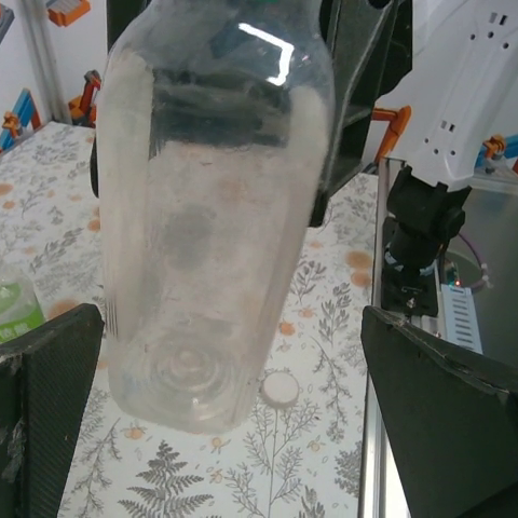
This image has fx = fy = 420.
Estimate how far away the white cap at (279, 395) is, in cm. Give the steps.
Physical span ~ 4.1 cm
Endpoints: (278, 408), (281, 372)
Span in pixels = sqrt((281 - 278)**2 + (408 - 372)**2) = 36 px
Distance from the camera = focal length * physical span / span in pixels = 420 * 4.1 / 36 = 47.8 cm
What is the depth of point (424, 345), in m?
0.102
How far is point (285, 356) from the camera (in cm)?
48.9
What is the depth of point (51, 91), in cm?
94.3
